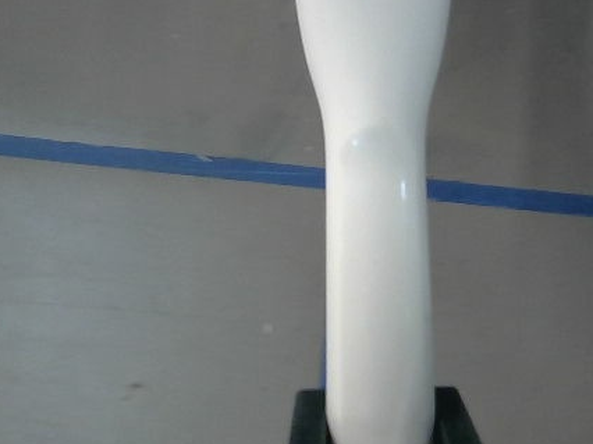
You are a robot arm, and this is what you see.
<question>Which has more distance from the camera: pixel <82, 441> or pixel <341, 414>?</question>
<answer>Pixel <82, 441></answer>
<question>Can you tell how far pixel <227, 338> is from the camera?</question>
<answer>31.1cm</answer>
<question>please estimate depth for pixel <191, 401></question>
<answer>31.7cm</answer>
